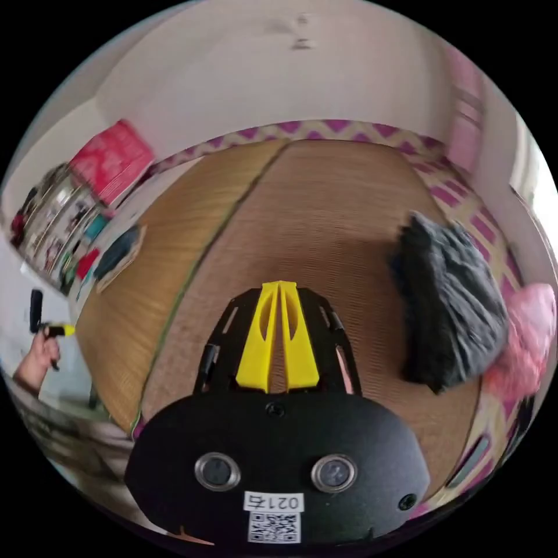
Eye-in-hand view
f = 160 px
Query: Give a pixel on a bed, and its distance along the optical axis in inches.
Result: column 325, row 192, 23.9 inches
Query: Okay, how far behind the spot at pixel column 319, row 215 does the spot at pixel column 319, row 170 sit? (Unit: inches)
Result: Close to 7.0 inches.
